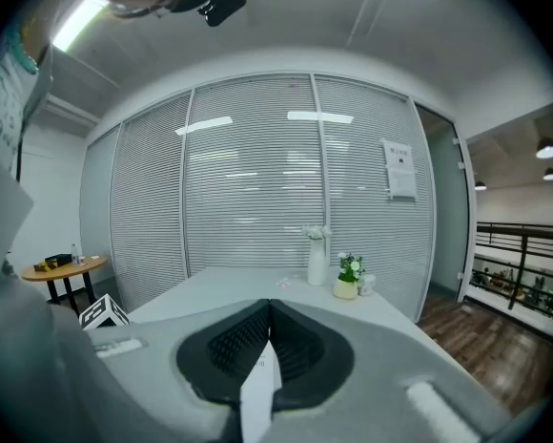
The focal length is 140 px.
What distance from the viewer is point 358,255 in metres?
1.003

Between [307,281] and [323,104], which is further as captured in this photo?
[323,104]

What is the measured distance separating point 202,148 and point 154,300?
110.6 cm

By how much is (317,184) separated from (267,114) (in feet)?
2.323

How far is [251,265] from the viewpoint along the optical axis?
1023 millimetres

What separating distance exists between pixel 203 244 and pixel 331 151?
121.7 cm

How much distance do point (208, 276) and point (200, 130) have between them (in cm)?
117.0

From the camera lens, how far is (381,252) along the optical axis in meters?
1.001

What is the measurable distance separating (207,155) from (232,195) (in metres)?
0.407

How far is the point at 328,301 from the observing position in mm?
529

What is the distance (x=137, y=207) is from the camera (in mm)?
1025

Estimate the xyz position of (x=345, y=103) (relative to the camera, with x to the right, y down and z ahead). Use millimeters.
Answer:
(617, -1036, 1003)

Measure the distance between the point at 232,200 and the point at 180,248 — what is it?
58.8cm

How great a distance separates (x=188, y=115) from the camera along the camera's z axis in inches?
39.40

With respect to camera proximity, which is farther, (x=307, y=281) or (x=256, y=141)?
(x=256, y=141)

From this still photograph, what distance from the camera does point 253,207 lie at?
102.1cm

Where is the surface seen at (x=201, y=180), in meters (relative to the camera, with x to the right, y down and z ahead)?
(-0.584, -0.322, 1.025)

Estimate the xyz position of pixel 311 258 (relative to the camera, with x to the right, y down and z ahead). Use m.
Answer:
(0.180, 0.188, 0.718)

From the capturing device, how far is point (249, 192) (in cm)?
102.0

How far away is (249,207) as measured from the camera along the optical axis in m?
1.021
